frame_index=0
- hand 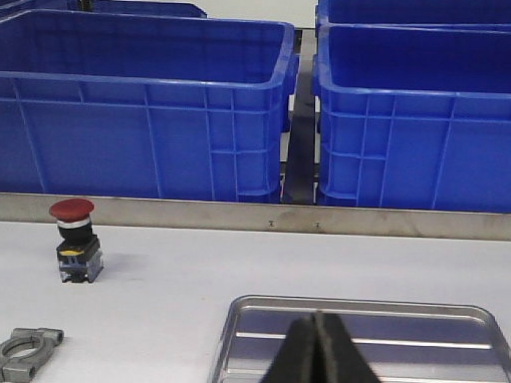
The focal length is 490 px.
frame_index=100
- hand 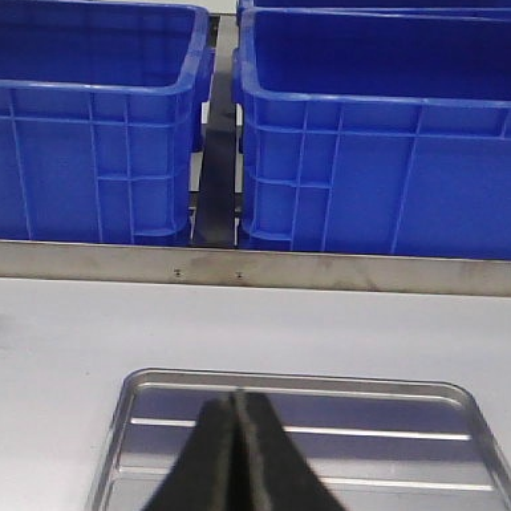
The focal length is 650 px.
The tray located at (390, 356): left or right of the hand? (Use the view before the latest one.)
Right.

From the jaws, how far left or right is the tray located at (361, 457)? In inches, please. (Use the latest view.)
3.1 inches right.

